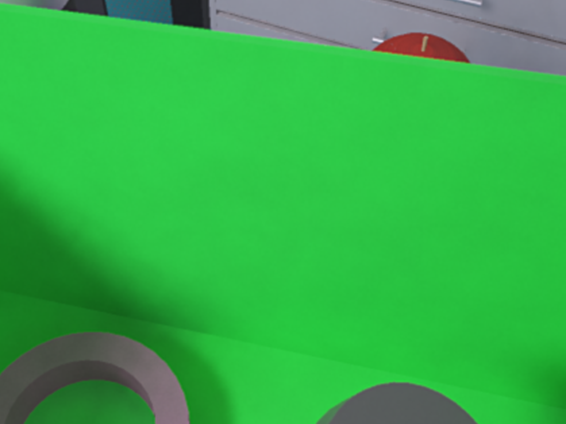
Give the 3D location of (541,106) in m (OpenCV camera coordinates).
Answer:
(0.083, -0.034, 0.252)

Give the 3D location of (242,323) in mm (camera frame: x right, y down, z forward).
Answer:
(-22, 60, 410)

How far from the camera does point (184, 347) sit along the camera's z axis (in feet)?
1.389

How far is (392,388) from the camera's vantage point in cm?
26.8

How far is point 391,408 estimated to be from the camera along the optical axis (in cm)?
26.5

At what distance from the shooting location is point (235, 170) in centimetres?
30.8

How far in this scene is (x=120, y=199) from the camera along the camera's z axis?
1.117 feet

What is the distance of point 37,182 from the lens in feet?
1.128

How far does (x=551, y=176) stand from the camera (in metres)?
0.276

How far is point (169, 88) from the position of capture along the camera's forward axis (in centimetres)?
27.7

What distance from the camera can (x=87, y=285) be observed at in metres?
0.413
